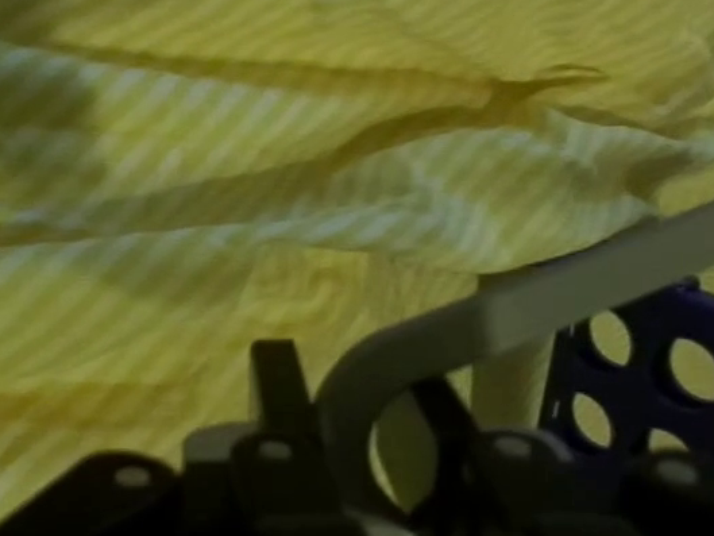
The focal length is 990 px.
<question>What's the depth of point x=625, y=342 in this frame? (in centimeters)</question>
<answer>around 37.6 centimeters</answer>
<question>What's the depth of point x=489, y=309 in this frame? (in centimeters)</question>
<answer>around 16.3 centimeters</answer>
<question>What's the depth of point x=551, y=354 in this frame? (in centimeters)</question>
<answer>around 38.8 centimeters</answer>
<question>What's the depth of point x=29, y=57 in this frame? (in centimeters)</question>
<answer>around 22.9 centimeters</answer>
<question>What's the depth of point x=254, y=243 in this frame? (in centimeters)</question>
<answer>around 25.4 centimeters</answer>
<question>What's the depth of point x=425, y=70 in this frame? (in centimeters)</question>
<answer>around 31.2 centimeters</answer>
